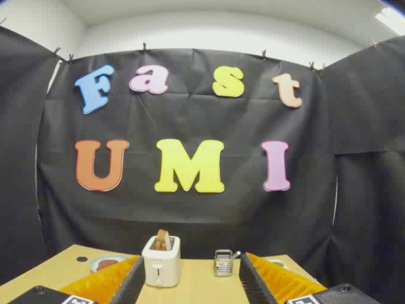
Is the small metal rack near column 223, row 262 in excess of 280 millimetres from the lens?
Yes
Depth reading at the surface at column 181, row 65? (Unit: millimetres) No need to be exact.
1095 millimetres
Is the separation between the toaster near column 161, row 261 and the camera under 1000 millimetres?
Yes
